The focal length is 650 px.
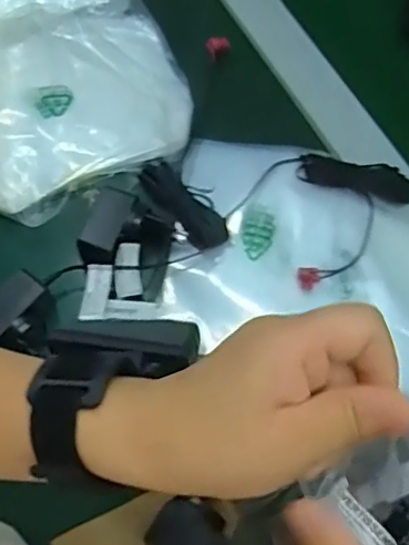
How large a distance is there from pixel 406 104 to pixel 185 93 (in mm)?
284

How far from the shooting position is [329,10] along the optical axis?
0.75 m

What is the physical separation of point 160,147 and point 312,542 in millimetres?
400

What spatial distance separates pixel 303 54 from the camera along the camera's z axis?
69.6 cm

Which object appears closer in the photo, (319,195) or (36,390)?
(36,390)

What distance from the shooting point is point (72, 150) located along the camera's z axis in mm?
554

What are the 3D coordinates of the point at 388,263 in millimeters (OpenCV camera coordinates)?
(151, -8, 534)

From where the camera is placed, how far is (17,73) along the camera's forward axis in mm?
573

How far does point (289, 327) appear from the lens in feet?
0.79

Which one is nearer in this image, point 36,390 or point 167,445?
point 167,445

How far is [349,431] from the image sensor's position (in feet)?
0.79

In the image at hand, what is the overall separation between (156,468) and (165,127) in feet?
1.22

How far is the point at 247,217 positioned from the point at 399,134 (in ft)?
0.99

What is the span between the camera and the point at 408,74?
71.9cm

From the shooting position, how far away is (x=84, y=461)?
25.6 cm

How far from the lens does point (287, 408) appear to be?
0.778 feet

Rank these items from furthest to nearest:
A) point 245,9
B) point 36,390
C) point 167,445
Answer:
point 245,9 > point 36,390 > point 167,445

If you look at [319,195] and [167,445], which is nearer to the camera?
[167,445]

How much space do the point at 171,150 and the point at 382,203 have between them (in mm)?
190

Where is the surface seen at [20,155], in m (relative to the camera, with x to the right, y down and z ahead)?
(-0.151, -0.096, 0.529)

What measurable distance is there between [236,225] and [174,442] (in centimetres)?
32.3

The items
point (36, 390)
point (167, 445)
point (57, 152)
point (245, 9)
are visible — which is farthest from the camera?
point (245, 9)

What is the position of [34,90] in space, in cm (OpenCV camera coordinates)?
(-15.3, -16.5, 58.1)
